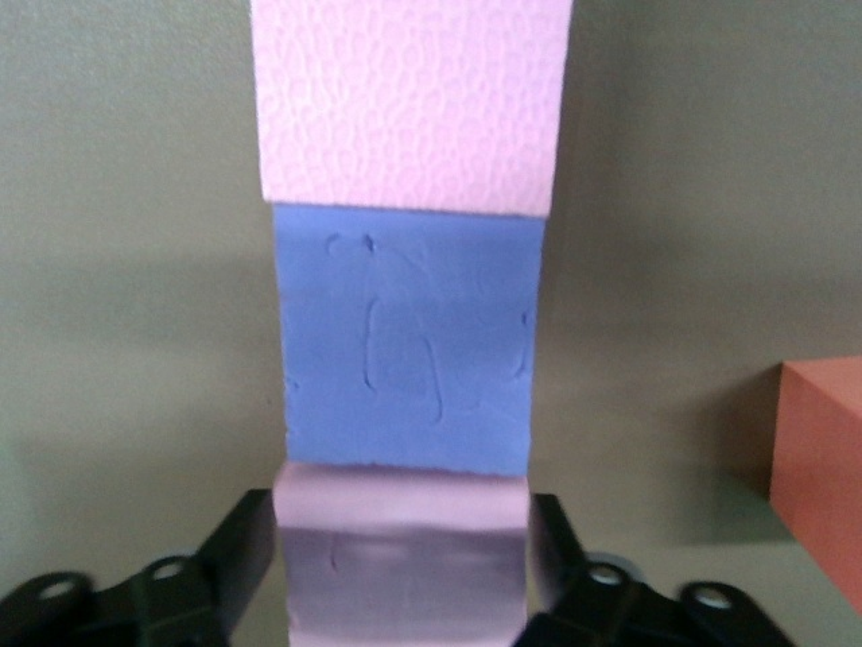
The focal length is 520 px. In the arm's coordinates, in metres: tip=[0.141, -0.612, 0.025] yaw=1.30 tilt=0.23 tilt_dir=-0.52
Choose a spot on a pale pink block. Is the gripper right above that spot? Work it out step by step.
Pale pink block: at (399, 566)
Spot straight below the gripper: (402, 526)
Gap right in the picture ≈ 0.004 m
Gap up in the picture ≈ 0.012 m (measured parallel to the ground, though from here the point appears below the landing spot)
Picture right, in the arm's axes = (cos(yaw), sin(yaw)) = (cos(1.30), sin(1.30)) = (0.267, 0.964)
Picture up, in the arm's axes = (-sin(yaw), cos(yaw)) = (-0.964, 0.267)
Move = gap right × picture right + gap up × picture up = 0.004 × (0.267, 0.964) + 0.012 × (-0.964, 0.267) = (-0.011, 0.007) m
Goal = tip + move = (0.141, -0.612) + (-0.011, 0.007) = (0.130, -0.605) m
Length of the move = √((-0.011)² + 0.007²) = 0.013 m
Lined up (within 0.02 m)? 0.013 < 0.02, so yes
